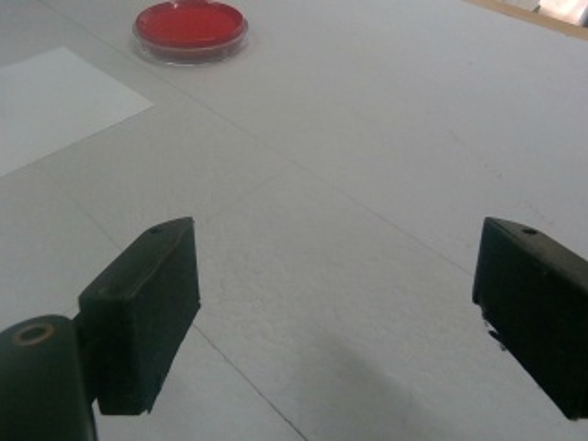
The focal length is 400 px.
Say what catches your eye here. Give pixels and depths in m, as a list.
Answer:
- red dish (190, 28): 0.279 m

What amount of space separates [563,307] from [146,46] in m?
0.281

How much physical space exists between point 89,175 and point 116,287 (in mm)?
146

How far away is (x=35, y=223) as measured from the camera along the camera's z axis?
0.171 meters

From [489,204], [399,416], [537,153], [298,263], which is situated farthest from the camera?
[537,153]

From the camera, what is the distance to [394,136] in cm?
22.5

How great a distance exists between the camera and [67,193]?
7.21 inches

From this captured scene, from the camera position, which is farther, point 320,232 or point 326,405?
point 320,232

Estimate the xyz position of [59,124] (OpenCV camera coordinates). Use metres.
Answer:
(-0.128, -0.053, 0.219)

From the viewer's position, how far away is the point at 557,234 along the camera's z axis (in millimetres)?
181

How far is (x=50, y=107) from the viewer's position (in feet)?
0.750

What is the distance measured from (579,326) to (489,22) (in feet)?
1.172

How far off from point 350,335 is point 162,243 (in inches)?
3.36

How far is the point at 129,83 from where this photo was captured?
0.249 metres

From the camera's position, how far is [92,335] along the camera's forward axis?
6.5 centimetres

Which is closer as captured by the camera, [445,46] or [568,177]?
[568,177]

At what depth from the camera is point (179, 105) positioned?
23.5cm

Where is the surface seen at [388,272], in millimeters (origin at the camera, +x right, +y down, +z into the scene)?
(39, 21, 163)
